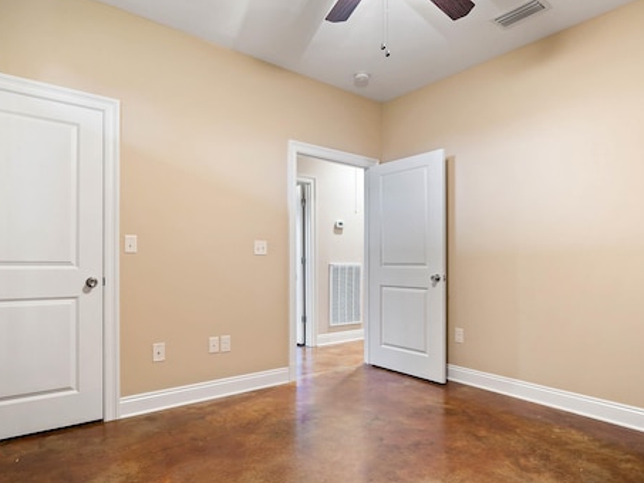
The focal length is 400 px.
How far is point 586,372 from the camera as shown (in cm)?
259

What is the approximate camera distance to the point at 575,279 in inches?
106

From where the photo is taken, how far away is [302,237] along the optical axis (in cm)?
514

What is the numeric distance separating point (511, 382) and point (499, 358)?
0.20m

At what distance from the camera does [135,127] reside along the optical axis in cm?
283

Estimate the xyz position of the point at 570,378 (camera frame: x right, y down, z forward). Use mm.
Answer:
(1750, 965, 2661)

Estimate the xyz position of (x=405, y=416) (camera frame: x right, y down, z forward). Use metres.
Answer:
(0.57, 1.18, 2.59)

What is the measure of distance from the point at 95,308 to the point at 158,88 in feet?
5.13

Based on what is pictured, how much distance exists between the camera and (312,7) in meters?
2.66

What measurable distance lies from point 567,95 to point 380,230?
6.12 ft

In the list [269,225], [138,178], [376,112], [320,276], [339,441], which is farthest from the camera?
[320,276]

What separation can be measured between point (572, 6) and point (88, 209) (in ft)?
10.9

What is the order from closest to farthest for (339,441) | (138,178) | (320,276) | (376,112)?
1. (339,441)
2. (138,178)
3. (376,112)
4. (320,276)

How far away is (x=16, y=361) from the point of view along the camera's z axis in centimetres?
238

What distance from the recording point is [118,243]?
2717 mm

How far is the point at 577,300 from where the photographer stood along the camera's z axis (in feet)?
8.74

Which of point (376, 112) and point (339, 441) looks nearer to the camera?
point (339, 441)

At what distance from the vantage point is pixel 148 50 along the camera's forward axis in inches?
115

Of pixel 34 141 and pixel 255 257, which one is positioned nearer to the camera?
pixel 34 141

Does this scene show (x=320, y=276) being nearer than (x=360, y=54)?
No

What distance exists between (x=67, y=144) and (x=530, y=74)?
3.24 meters

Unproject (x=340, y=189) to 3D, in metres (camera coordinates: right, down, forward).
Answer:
(0.26, -0.67, 5.33)

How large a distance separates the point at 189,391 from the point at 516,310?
100 inches
